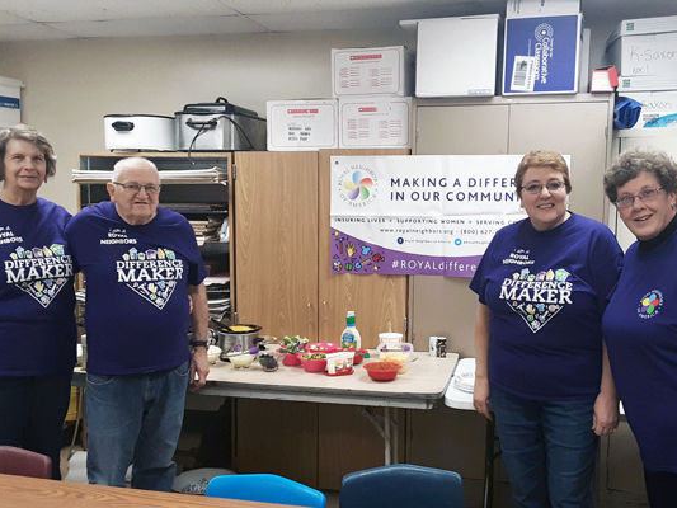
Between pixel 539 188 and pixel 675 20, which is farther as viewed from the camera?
pixel 675 20

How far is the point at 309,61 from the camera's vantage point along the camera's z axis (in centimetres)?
402

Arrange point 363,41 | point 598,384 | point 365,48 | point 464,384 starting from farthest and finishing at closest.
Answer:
point 363,41 > point 365,48 > point 464,384 > point 598,384

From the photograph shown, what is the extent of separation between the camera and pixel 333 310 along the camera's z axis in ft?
11.4

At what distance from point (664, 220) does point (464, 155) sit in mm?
1443

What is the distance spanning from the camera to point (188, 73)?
4212mm

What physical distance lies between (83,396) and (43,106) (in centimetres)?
208

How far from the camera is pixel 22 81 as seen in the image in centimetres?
447

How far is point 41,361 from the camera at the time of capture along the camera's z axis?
2.39m

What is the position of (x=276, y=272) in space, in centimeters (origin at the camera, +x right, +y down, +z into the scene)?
(-35, 10, 352)

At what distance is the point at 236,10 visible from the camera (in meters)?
3.58

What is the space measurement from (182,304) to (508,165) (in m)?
1.71

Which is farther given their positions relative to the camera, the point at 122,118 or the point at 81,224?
the point at 122,118

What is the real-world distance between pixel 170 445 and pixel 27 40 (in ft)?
10.7

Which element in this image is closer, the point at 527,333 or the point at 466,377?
the point at 527,333

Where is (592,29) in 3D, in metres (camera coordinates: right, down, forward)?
(1.44, -1.27, 3.60)

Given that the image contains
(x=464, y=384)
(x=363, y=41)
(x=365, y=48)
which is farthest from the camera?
(x=363, y=41)

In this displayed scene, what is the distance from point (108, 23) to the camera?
3888 millimetres

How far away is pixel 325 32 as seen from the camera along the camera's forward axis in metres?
3.98

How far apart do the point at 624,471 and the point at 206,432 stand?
91.0 inches

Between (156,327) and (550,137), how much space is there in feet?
6.70

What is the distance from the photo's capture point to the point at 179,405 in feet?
8.45

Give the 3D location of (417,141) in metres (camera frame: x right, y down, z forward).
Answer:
(0.41, -0.58, 3.27)
